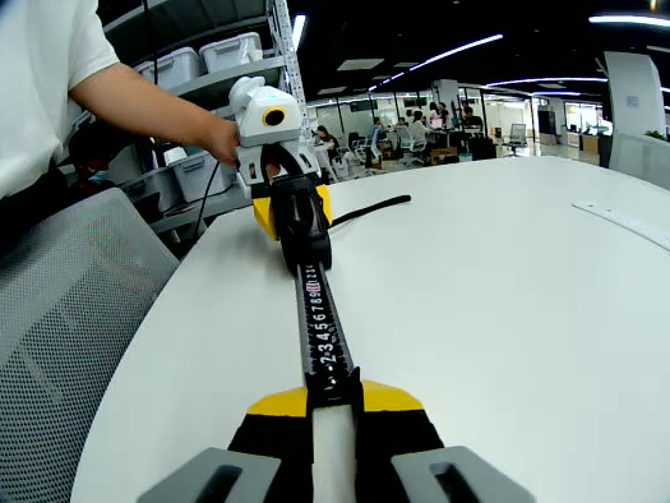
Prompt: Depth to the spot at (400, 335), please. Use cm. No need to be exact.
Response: 16 cm.

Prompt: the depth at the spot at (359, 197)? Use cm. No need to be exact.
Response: 49 cm.

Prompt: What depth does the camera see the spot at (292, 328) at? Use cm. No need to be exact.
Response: 18 cm.

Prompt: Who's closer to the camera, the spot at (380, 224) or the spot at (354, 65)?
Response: The spot at (380, 224).

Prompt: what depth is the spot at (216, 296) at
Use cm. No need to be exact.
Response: 24 cm.

